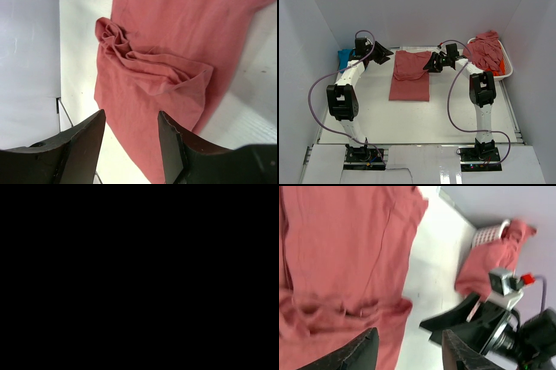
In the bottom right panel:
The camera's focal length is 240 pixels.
Do I correct left or right to get aligned with the shirt at pixel x=338, y=251? Reply in plain English.
Answer: Left, as far as I can tell.
how far in front of the tool tip is the shirt at pixel x=338, y=251, along the approach
No need to be exact. Reply in plain English.
Answer: 17 cm.
